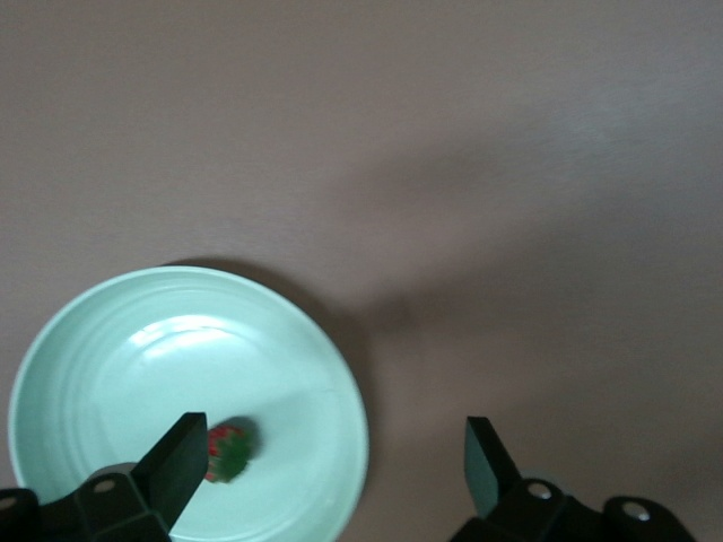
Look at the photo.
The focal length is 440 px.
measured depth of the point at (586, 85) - 24.4 cm
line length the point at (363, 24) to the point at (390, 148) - 7.0 cm
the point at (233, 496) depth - 26.4 cm
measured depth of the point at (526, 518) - 9.4 cm
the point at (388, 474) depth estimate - 26.9 cm
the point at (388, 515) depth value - 27.2 cm
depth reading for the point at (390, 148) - 24.9 cm
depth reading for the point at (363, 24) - 24.2 cm
